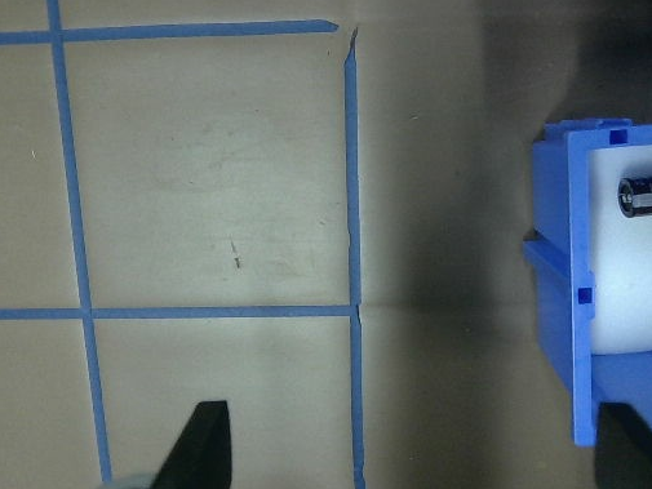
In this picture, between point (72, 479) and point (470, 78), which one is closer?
point (470, 78)

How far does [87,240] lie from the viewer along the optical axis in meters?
0.53

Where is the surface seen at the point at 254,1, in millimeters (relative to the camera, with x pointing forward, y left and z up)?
(472, 56, 193)

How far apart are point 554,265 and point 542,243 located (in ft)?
0.16

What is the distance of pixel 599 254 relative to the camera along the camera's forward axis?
47.0cm

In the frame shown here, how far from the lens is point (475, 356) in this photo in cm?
51.9

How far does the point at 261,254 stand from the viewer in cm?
51.8

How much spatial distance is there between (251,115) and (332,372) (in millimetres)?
234

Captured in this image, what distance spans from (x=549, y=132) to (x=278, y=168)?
222 mm

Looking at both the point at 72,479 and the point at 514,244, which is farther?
the point at 72,479

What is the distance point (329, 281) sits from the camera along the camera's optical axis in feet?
1.70

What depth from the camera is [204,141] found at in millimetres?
501

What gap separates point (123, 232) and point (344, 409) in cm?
25.0

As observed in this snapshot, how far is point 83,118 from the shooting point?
507mm

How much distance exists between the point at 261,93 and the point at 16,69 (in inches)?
8.12

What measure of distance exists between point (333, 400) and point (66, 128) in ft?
1.08

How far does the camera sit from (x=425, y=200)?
1.619 feet

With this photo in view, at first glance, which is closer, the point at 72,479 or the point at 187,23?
the point at 187,23

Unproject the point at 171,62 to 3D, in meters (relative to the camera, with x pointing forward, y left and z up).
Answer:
(0.489, 0.126, 0.149)

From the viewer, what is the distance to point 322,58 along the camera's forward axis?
1.563ft

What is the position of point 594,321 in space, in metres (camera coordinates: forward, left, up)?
(0.481, -0.219, -0.063)
